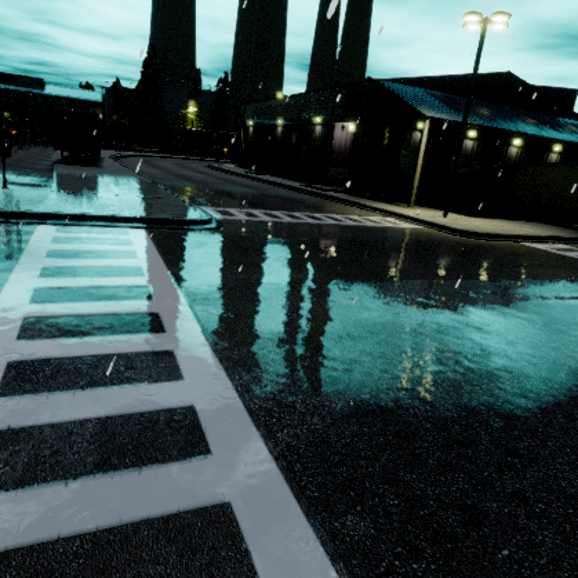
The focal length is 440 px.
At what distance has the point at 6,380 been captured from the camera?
4801 mm

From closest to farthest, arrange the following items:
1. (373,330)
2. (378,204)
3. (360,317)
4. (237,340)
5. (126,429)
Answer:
(126,429), (237,340), (373,330), (360,317), (378,204)

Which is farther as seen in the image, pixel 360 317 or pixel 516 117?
pixel 516 117

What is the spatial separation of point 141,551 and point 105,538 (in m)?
0.28

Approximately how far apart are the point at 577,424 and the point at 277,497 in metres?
3.86

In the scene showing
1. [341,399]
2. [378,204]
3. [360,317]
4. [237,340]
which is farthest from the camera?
[378,204]

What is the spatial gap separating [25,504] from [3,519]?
164mm

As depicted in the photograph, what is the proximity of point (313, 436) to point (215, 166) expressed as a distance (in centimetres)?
5311

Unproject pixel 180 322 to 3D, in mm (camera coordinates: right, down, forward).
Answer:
(-1688, 512, 6857)

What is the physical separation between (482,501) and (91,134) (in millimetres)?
33333

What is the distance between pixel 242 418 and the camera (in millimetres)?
4592

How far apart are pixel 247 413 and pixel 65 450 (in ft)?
5.66

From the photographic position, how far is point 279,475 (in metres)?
3.85

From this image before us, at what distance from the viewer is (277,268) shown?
10.7m

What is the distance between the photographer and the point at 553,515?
3.75 m

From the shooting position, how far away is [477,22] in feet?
72.0

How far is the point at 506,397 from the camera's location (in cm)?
565

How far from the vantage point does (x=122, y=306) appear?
7196 mm

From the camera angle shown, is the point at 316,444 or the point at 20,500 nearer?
the point at 20,500

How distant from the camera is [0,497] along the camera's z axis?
10.8ft

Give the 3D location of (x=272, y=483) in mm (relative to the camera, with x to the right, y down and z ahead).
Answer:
(-139, 1643, 3744)

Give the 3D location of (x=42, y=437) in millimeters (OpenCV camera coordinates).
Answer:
(-2210, 1333, 3975)

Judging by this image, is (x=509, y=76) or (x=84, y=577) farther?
(x=509, y=76)
